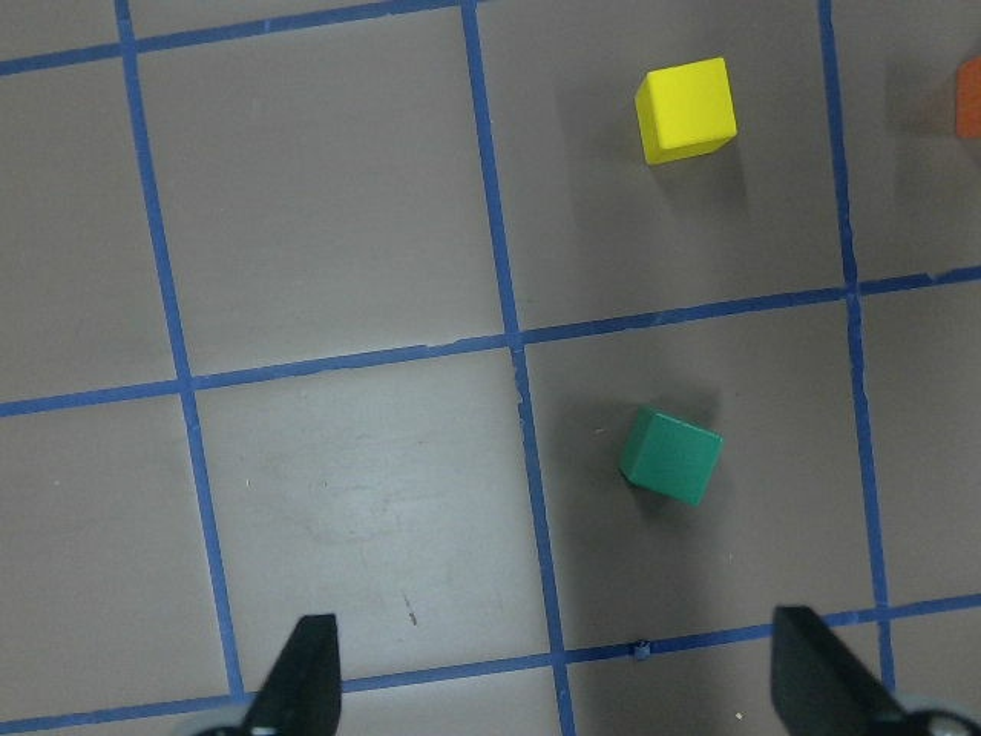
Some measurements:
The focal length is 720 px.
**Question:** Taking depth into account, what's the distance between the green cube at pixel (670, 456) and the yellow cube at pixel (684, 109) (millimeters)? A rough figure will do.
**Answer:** 219

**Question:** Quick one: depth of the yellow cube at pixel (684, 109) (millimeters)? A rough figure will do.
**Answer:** 446

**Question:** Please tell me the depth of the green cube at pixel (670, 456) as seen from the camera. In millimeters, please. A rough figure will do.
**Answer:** 464

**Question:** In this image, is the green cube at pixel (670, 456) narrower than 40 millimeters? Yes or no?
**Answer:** no

